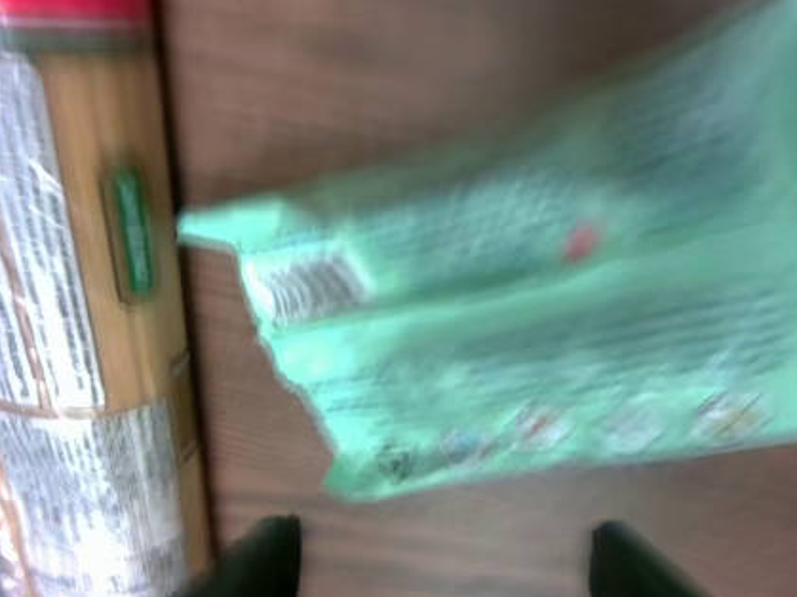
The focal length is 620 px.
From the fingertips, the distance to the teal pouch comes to 64 mm.
